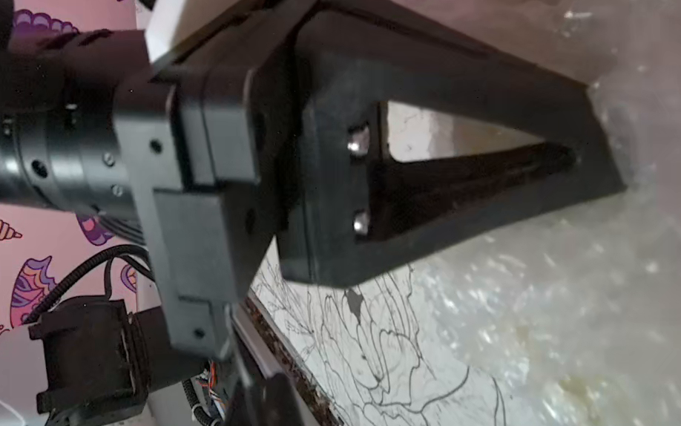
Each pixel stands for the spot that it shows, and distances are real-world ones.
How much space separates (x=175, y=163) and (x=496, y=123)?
0.07 m

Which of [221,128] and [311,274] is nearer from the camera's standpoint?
[221,128]

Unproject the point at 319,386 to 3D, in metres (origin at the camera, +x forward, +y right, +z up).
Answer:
(0.323, -0.016, -0.094)

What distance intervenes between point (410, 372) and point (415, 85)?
0.528 feet

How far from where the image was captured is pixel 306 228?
129 mm

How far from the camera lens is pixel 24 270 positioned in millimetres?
665

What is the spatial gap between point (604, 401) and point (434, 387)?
10.7 centimetres

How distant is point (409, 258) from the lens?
0.441ft

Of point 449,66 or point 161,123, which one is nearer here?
point 161,123

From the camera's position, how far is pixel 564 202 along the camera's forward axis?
126mm

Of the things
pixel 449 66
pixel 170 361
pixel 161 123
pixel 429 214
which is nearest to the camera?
pixel 161 123

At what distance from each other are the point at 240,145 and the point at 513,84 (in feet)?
0.20

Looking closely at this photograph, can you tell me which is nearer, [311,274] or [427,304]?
[311,274]

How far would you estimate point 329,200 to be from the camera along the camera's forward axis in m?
0.12

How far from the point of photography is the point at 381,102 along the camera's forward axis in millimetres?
122

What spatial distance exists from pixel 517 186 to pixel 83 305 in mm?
378

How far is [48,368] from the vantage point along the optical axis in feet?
1.18

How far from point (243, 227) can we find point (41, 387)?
329mm

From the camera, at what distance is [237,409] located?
0.290 feet

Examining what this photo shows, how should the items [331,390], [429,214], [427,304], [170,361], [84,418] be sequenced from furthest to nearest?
[170,361] > [84,418] > [331,390] > [427,304] > [429,214]

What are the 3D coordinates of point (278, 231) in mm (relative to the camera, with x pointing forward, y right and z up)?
(128, -16, -4)

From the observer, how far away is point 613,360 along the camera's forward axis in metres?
0.13

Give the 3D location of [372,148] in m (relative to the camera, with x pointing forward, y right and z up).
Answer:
(0.124, 0.007, 0.016)
